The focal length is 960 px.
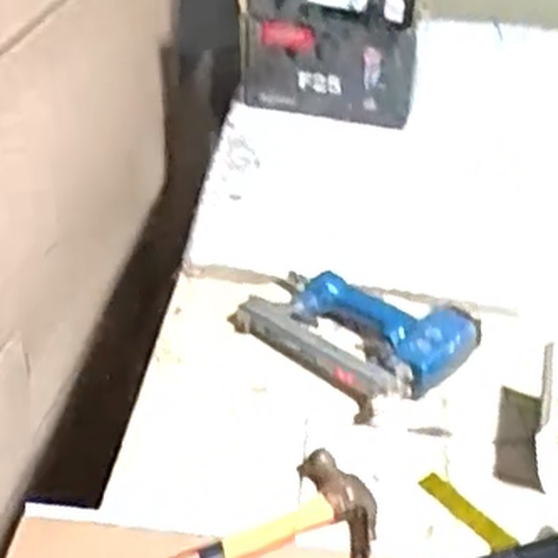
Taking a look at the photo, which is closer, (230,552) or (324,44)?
(230,552)

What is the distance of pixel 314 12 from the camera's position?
1122 millimetres

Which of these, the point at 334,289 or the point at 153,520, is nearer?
the point at 153,520

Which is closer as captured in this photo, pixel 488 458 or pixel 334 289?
pixel 488 458

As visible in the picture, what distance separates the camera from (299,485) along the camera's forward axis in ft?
2.537

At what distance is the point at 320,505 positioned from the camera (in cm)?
73.9

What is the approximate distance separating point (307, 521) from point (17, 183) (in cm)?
46.7

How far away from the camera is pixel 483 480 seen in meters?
0.783

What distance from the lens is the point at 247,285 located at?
95.3 cm

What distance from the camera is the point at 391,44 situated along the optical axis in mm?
1116

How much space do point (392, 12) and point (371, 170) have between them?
0.713 feet

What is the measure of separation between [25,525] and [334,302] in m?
0.344

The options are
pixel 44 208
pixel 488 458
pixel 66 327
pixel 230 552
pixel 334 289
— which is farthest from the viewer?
pixel 66 327

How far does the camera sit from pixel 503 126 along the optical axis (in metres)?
1.195

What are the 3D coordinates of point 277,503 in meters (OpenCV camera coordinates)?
(-0.001, 0.171, 0.742)

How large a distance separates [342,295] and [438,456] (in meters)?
0.187

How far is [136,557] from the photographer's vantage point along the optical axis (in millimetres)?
727

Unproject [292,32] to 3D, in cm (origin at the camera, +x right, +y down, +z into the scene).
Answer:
(1.6, -30.1, 116.0)

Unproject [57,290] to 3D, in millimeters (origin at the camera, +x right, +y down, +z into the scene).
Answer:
(-257, 13, 1121)

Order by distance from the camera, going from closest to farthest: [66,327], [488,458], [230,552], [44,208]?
[230,552] < [488,458] < [44,208] < [66,327]

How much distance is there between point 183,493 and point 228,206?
0.434 metres

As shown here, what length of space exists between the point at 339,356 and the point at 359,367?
21 mm

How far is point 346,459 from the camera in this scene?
80.3 centimetres
